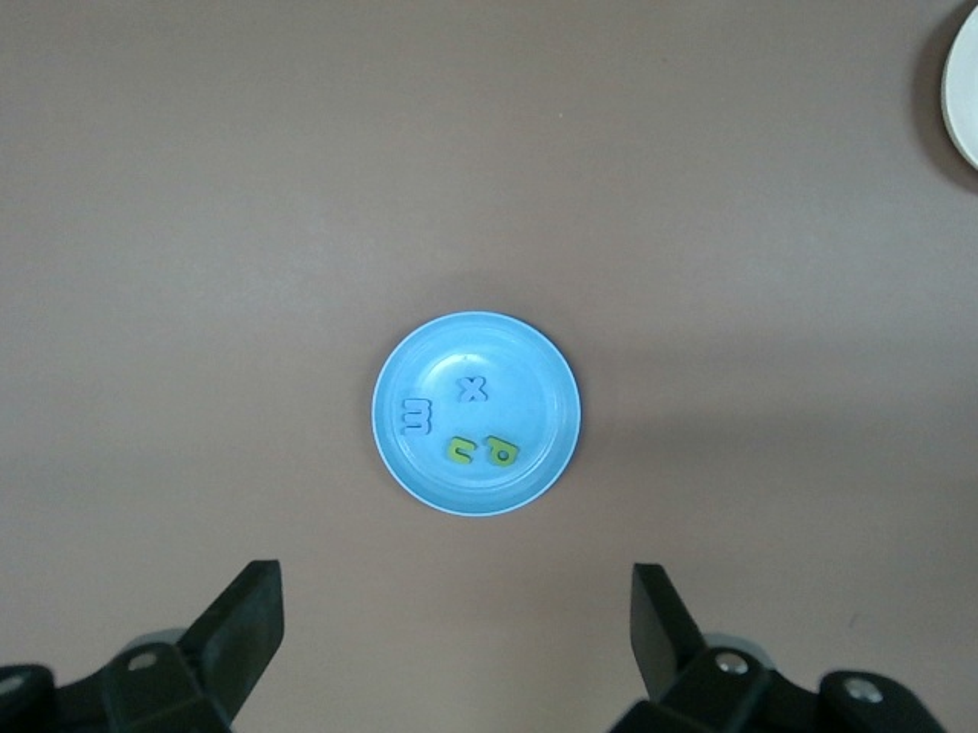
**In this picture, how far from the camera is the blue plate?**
That's 23.1 inches.

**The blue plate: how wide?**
7.9 inches, roughly.

